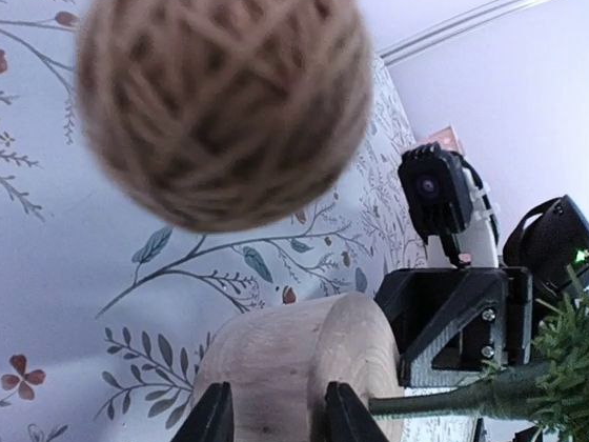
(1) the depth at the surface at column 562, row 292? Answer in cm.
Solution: 21.5 cm.
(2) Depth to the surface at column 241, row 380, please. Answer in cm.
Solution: 10.5 cm.
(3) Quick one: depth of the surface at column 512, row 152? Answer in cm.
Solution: 60.3 cm.
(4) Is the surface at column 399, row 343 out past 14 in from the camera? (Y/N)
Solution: N.
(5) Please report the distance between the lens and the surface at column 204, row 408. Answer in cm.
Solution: 7.7 cm.
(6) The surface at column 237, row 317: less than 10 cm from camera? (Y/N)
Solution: N.
